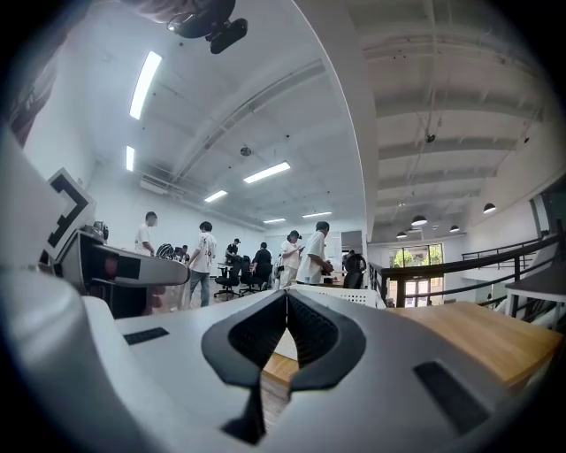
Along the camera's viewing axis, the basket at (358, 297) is 48.0 cm out.
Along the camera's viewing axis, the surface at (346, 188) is 445.9 cm out.
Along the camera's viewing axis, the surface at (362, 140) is 102.6 cm out.
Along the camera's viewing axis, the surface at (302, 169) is 374.0 cm out.
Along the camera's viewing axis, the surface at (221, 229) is 559.4 cm out.
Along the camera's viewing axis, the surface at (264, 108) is 197.5 cm out.
